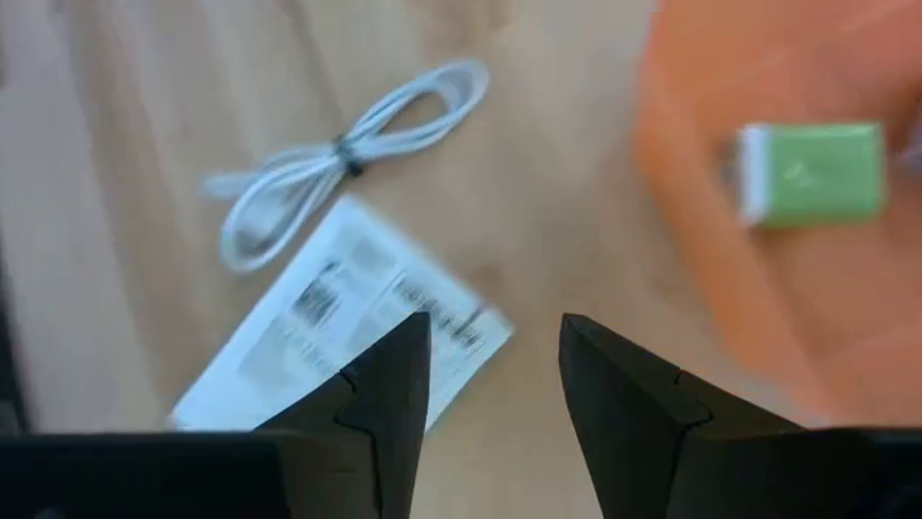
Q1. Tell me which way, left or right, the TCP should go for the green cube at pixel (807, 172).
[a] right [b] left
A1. [a]

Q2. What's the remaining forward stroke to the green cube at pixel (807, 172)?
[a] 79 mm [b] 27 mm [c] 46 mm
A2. [c]

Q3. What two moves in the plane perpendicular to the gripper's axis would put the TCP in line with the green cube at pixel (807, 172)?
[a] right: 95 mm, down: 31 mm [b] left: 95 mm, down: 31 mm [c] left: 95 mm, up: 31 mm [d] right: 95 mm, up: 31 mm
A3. [d]

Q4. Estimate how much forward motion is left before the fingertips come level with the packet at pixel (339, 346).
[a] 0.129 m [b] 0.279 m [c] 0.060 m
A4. [c]

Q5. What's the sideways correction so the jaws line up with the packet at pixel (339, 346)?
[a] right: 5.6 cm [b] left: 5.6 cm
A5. [b]

